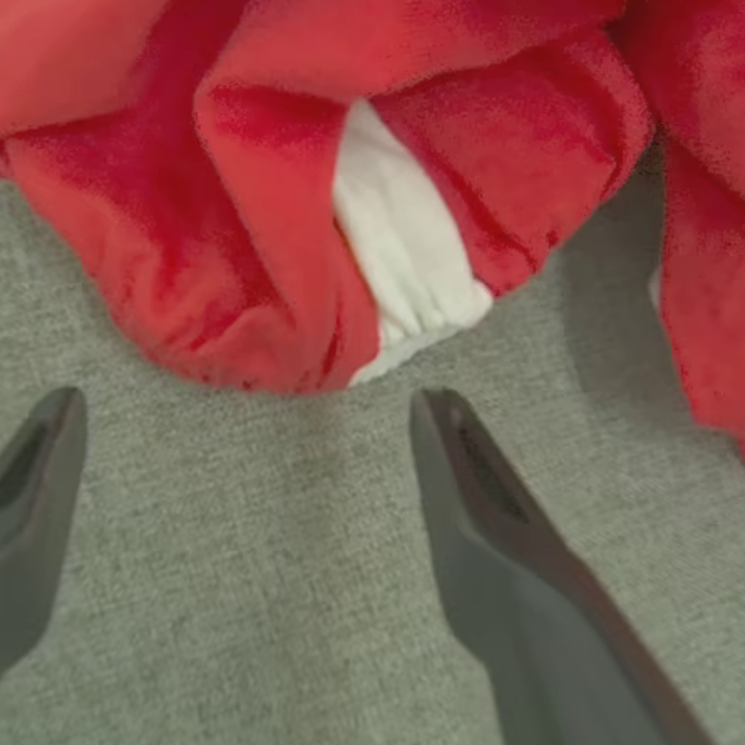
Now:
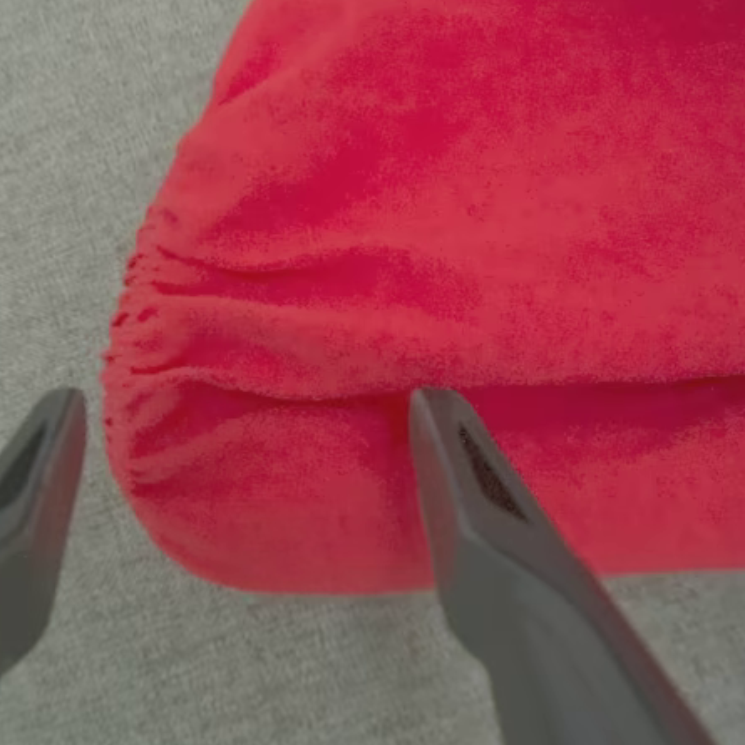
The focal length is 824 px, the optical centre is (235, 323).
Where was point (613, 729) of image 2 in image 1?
on the gripper
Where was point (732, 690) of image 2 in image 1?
out of view
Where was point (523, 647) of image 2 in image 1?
on the gripper
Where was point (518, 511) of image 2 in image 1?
on the gripper
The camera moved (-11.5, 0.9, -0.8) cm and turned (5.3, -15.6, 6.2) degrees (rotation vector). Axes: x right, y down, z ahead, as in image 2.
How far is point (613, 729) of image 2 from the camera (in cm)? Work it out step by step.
Same point in image 1: it moves with the camera, so can't triangulate
Depth by eye ~ 6.2 cm
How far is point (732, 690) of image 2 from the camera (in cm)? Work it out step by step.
Same point in image 1: out of view, so can't triangulate
Depth by eye ~ 12.4 cm
